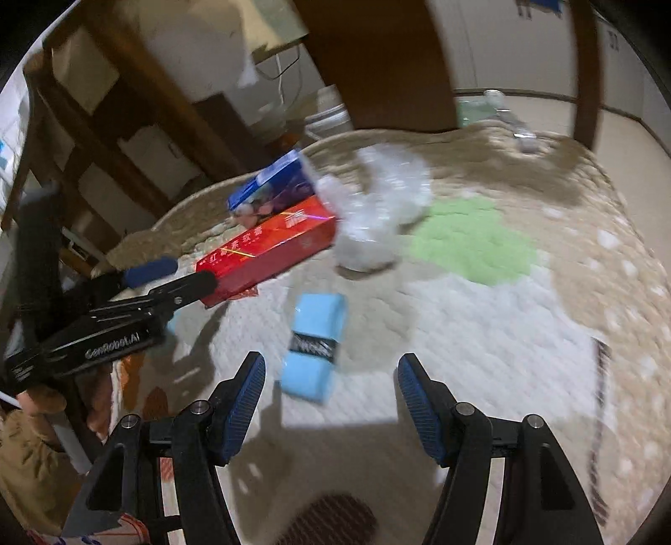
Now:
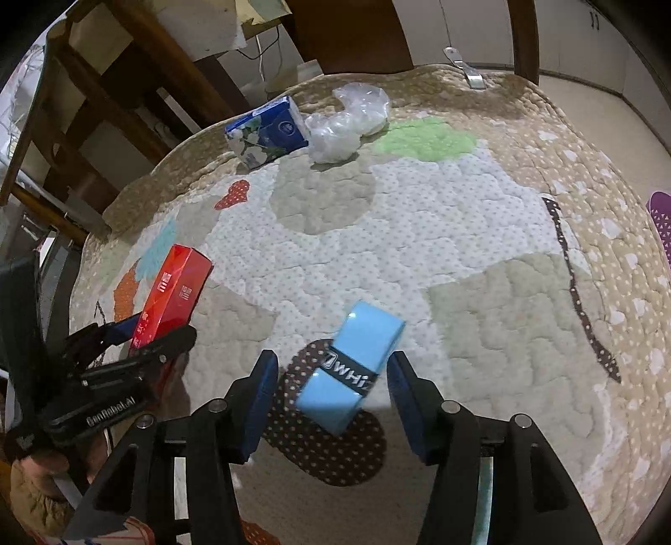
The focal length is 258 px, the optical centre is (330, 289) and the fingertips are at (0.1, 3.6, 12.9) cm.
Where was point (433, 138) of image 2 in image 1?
[484, 240]
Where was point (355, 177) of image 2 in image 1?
[389, 299]
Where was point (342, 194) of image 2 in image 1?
[372, 322]
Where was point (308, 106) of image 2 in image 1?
[332, 169]
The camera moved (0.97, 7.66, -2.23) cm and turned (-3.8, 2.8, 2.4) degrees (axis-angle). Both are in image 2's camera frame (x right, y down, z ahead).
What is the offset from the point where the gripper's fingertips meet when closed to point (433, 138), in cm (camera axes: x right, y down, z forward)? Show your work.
Same point in image 1: (484, 240)
Lens distortion: too large to triangulate
Depth by eye ≈ 17.3 cm
Right of the camera ≈ 8.4 cm
Down from the camera ≈ -12.4 cm
From the fingertips = (right, down, depth) − fingertips = (8.4, -12.4, 17.3) − (0.1, 3.6, 12.9) = (8.3, -16.0, 4.4) cm
Would closing now pinch that exact spot? no
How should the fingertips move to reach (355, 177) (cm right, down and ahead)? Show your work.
Same point in image 1: (389, 299)
Lens distortion: small
Corrected for the turn = (389, 299) rotated by (3.8, -2.8, -2.4) degrees = (376, 280)
Shift in y = 280 − 177 = 103 px
Pixels from centre = 280 − 289 = -9 px
Depth = (focal length × move down − pixels from centre × move ahead) ÷ shift = (258 × 7.66 − (-9) × (-2.23)) ÷ 103 = (1976.28 − 20.07) ÷ 103 = 1956.21 ÷ 103 = 19.0 cm
Right of the camera ≈ 1.9 cm
Down from the camera ≈ -8.8 cm
From the fingertips = (right, down, depth) − fingertips = (1.9, -8.8, 19.0) − (0.1, 3.6, 12.9) = (1.8, -12.4, 6.1) cm
Would closing now pinch that exact spot? no
